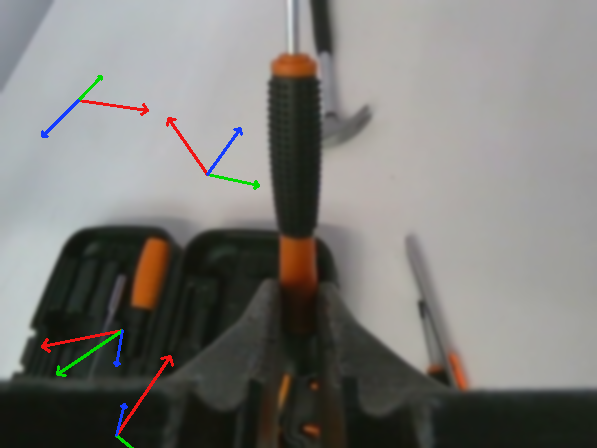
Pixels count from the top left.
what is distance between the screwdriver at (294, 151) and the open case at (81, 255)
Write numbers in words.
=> four hundred thirty millimetres
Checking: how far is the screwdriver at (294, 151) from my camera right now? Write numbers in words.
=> one hundred sixteen millimetres
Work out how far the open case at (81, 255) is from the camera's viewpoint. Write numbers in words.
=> four hundred eighty-four millimetres
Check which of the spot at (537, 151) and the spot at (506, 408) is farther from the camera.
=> the spot at (537, 151)
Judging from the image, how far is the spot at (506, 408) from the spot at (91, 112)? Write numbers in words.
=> six hundred fifty-eight millimetres
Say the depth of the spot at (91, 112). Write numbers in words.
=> six hundred ten millimetres
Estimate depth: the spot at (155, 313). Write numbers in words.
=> four hundred four millimetres
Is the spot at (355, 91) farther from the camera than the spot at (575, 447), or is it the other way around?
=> the spot at (355, 91)
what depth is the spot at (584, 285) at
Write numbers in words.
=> three hundred eleven millimetres
